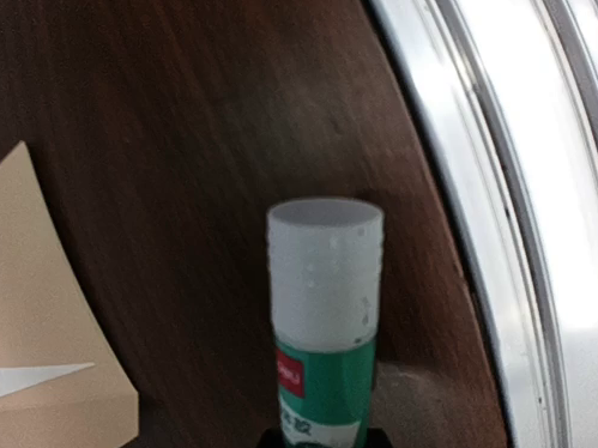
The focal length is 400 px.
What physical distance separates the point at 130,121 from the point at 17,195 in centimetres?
6.9

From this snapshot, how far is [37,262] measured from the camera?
142 millimetres

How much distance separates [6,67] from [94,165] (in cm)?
6.9

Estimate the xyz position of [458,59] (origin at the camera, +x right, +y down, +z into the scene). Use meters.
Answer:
(0.038, -0.040, 0.087)

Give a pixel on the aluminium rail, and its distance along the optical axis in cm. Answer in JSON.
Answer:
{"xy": [549, 238], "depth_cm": 8.9}

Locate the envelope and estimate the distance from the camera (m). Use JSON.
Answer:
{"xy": [22, 334], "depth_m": 0.157}

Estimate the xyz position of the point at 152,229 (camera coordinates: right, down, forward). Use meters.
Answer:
(-0.046, 0.001, 0.122)

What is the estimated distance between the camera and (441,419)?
4.29 inches

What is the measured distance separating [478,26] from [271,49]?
53 mm

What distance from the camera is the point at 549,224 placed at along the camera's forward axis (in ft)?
0.289

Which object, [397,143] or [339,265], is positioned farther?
[397,143]

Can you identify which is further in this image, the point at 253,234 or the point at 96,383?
the point at 96,383

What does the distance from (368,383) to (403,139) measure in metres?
0.058

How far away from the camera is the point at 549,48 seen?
0.079 m

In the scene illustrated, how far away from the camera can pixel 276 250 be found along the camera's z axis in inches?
2.67

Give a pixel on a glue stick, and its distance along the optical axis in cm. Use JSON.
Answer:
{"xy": [324, 334], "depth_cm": 6.6}

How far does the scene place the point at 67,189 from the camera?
0.129m

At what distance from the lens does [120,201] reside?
0.404 feet

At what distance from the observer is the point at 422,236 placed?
99mm

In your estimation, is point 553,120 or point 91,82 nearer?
point 553,120
